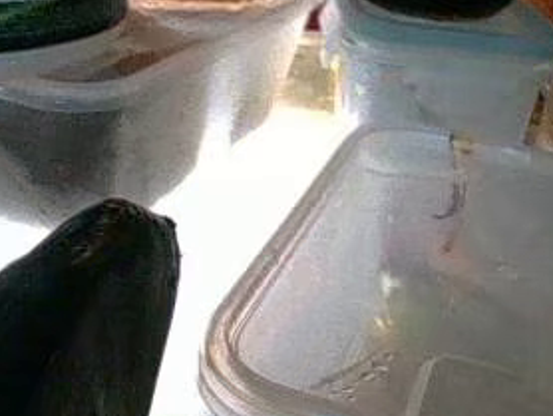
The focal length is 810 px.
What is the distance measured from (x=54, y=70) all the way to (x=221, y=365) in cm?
8.7

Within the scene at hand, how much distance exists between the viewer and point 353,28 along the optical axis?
27.1 cm

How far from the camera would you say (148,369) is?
0.306 feet

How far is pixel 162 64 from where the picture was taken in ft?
0.70

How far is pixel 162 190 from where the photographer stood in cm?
23.9

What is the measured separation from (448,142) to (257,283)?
0.08 m

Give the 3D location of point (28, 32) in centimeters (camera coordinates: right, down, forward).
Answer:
(-5.2, -3.7, 17.7)

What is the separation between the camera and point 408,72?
265 millimetres

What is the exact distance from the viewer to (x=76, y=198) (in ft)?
0.74

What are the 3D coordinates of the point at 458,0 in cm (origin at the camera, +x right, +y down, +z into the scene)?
(6.0, -6.8, 25.7)

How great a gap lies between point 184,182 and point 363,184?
77mm

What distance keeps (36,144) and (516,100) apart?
0.490 ft

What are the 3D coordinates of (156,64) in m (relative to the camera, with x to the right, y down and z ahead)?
(-0.030, -0.037, 0.211)

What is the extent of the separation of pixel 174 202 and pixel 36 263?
6.83 inches

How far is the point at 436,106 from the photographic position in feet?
0.86

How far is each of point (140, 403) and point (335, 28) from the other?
0.21m

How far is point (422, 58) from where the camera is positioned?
263 millimetres

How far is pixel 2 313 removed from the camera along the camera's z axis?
2.82 inches
